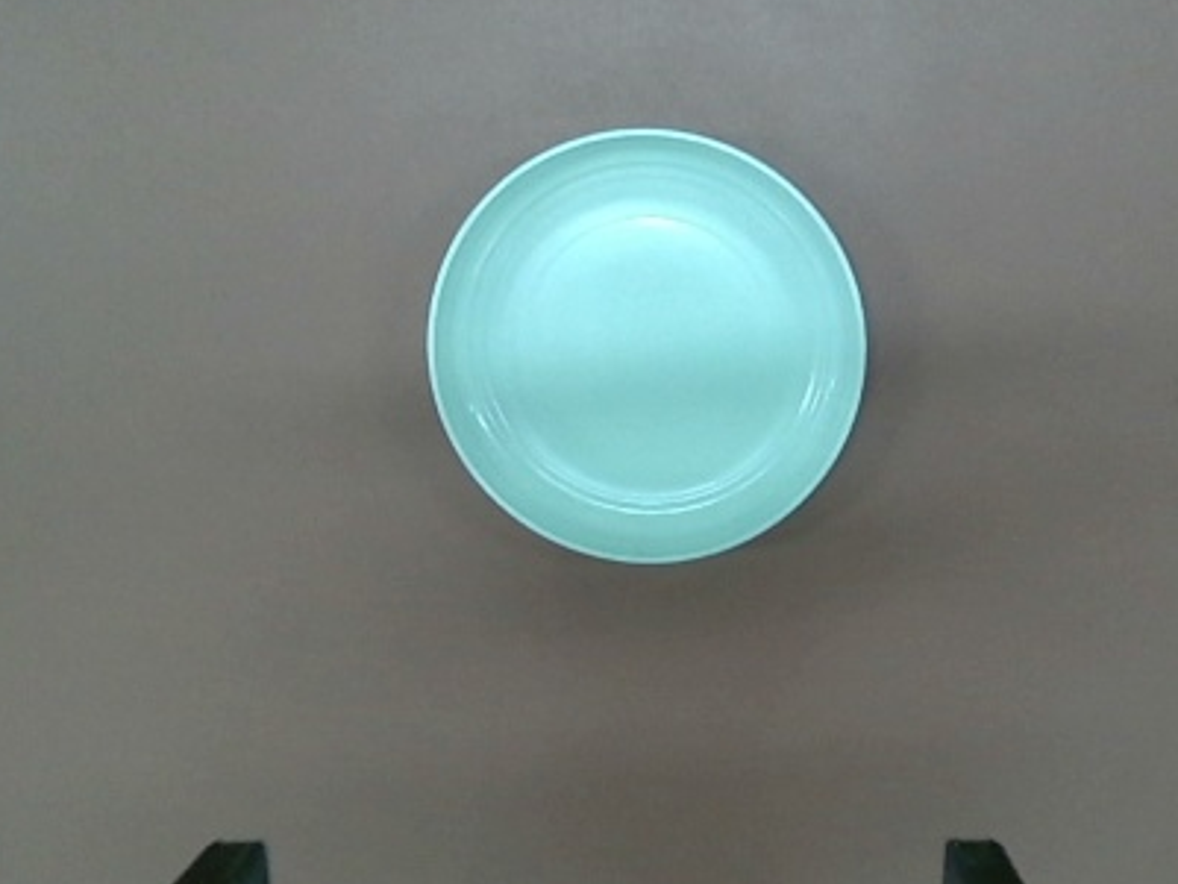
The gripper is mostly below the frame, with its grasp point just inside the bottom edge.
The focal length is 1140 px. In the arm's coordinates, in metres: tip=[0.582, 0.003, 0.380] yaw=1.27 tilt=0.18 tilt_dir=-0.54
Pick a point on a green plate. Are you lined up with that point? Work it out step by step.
Green plate: at (650, 348)
Spot straight below the gripper: (694, 355)
Gap right in the image ≈ -0.020 m
Gap up in the image ≈ 0.004 m
Image right, in the arm's axes = (cos(yaw), sin(yaw)) = (cos(1.27), sin(1.27)) = (0.296, 0.955)
Image up, in the arm's axes = (-sin(yaw), cos(yaw)) = (-0.955, 0.296)
Move = gap right × image right + gap up × image up = -0.020 × (0.296, 0.955) + 0.004 × (-0.955, 0.296) = (-0.010, -0.018) m
New position = tip + move = (0.582, 0.003) + (-0.010, -0.018) = (0.572, -0.015) m
Distance to move = √((-0.010)² + (-0.018)²) = 0.021 m
Lined up (within 0.02 m)? 0.021 ≥ 0.02, so no
